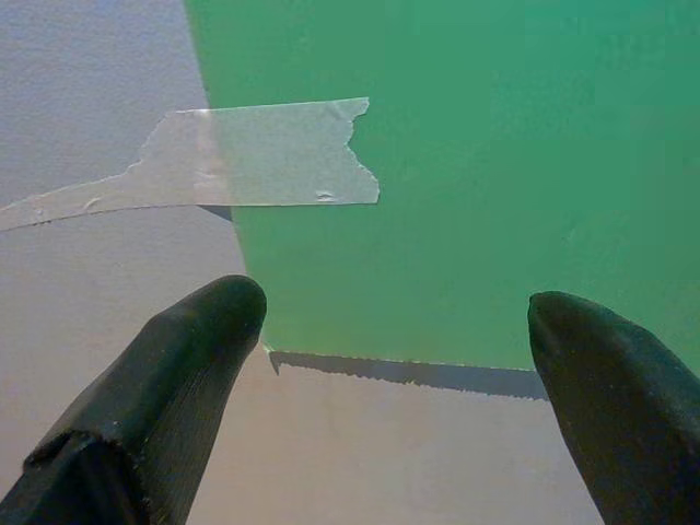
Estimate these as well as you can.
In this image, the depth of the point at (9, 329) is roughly 28.6 cm.
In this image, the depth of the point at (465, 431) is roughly 27.0 cm.
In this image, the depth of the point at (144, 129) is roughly 19.1 cm.
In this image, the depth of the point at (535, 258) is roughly 19.0 cm.
